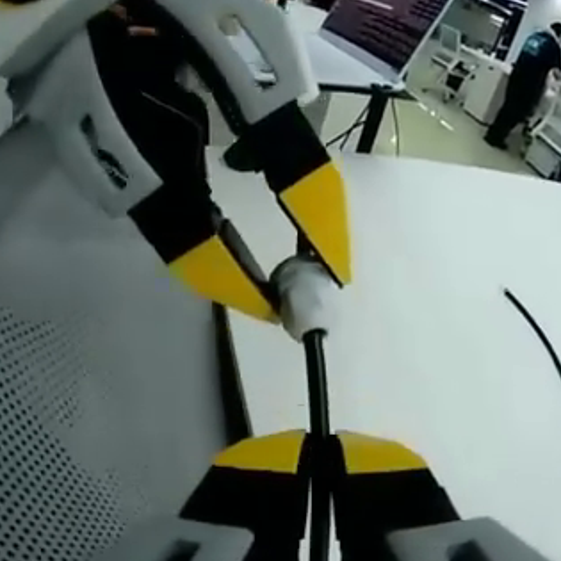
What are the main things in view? Yellow-tipped grippers, black cables, a whitish fitting, a white table, a screen and a person
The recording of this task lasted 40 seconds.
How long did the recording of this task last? 40 seconds
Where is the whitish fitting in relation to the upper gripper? The whitish fitting is between the yellow tips of the upper gripper.
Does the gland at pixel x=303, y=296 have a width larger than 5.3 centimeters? No.
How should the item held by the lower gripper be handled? Grip it firmly without crushing or sharply bending it
